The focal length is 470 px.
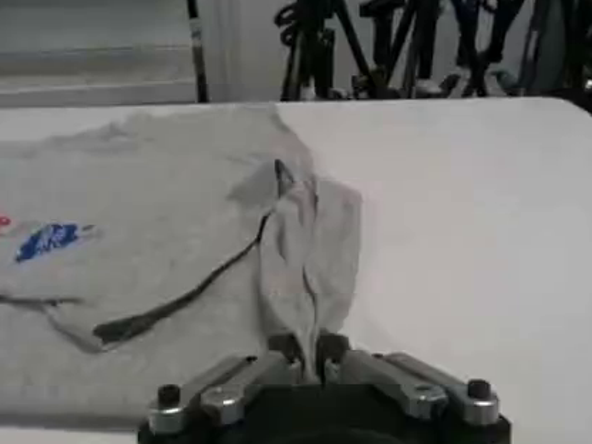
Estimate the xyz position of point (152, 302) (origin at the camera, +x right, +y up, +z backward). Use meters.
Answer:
(-0.077, -0.043, -0.251)

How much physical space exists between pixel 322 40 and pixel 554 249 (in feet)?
2.488

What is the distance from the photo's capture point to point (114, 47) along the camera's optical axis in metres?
1.276

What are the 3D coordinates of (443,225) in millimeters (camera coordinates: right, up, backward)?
(104, -3, -332)

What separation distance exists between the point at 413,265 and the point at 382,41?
2.964 ft

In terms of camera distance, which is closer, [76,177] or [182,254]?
[182,254]

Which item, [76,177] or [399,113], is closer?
[76,177]

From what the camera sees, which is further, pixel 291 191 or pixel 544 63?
pixel 544 63

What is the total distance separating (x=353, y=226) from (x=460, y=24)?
3.336ft

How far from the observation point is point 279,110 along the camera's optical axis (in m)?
0.575

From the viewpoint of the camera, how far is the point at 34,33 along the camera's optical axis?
1248mm

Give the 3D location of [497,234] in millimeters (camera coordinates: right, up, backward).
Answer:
(137, -8, -319)

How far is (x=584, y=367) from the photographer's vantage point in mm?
215

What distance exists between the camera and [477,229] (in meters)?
0.326

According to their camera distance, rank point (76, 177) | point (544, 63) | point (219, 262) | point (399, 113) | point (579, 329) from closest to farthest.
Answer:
point (579, 329) < point (219, 262) < point (76, 177) < point (399, 113) < point (544, 63)

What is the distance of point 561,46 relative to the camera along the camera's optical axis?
1125mm

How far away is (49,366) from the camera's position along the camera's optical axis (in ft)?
0.728

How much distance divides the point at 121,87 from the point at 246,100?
1.887 ft

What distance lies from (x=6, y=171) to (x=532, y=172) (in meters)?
0.467

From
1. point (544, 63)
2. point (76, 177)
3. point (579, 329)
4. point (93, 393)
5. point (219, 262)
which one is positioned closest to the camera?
point (93, 393)

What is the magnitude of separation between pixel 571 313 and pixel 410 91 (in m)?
0.947

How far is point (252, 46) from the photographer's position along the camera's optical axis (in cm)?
143.1

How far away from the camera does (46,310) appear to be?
252 millimetres
